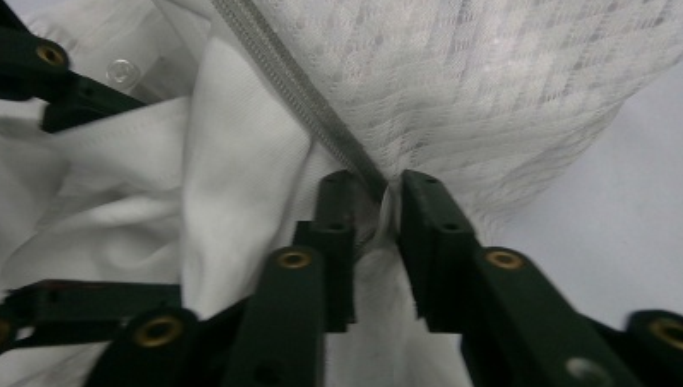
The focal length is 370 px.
(1) Camera distance of point column 339, row 256 in centimetres? Write numbers in words.
Solution: Eight centimetres
(2) Between point column 533, row 346 and point column 601, row 187, what's the distance in centimetres? Write numbers in words.
Solution: Sixteen centimetres
(3) What depth does the camera see point column 533, row 346 at in centimetres? Write numbers in words.
Solution: Five centimetres
(4) What is the distance between the camera and point column 613, row 267 in centimetres? Write numbers in words.
Solution: Sixteen centimetres
(5) is point column 83, row 105 closer than 8 centimetres to the camera
True or false?
Solution: False
(6) I'd like the distance from the camera to point column 659, row 84. (Unit: centimetres) Write numbers in words.
Solution: Twenty centimetres
(7) Is distance camera to point column 601, row 187 smaller than 8.7 centimetres? True or false?
Solution: False
(8) Distance between point column 83, row 105 and point column 307, row 350 please
(Unit: centimetres) Write numbers in words.
Solution: Ten centimetres
